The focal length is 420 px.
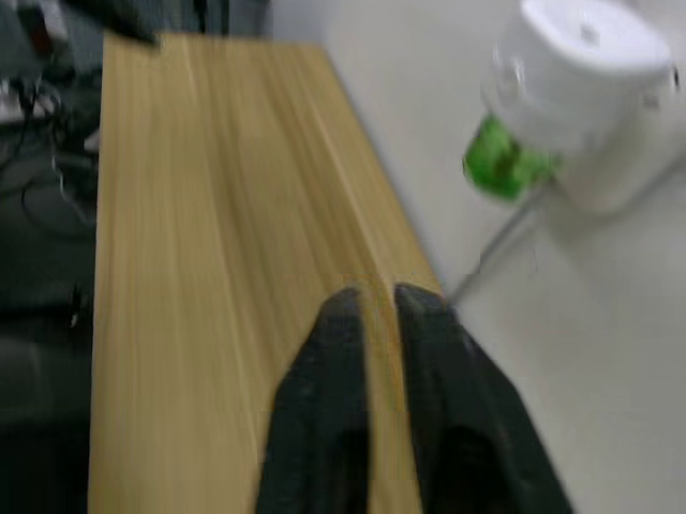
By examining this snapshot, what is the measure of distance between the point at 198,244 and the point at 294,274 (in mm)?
89

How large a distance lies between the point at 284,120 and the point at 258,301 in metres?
0.25

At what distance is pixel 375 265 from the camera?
39.8 centimetres

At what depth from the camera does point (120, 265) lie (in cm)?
34.3

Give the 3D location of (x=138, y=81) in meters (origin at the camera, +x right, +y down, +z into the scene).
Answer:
(-0.242, -0.204, 0.492)

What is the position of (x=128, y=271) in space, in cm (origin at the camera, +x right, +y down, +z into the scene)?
(-17.6, 1.5, 34.1)

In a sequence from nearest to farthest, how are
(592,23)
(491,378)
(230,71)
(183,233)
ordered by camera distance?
(491,378), (592,23), (183,233), (230,71)

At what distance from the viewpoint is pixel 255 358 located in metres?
0.32

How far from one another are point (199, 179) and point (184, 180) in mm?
14

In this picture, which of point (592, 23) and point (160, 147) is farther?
point (160, 147)

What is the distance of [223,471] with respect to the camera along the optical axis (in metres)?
0.27

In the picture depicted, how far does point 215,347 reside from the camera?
12.56 inches

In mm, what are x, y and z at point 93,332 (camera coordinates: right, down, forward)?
(-182, 58, 302)

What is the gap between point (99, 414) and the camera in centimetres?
27.6

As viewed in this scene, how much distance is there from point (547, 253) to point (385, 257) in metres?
0.17

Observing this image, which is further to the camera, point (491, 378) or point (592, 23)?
point (592, 23)

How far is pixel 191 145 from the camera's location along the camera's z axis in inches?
17.41

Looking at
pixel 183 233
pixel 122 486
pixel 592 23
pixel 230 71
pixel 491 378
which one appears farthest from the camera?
pixel 230 71

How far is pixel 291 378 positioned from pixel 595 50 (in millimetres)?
155

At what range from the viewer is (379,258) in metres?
0.40

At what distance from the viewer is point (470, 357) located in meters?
0.07

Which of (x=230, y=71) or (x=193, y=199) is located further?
(x=230, y=71)

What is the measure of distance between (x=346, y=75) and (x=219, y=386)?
0.43 meters
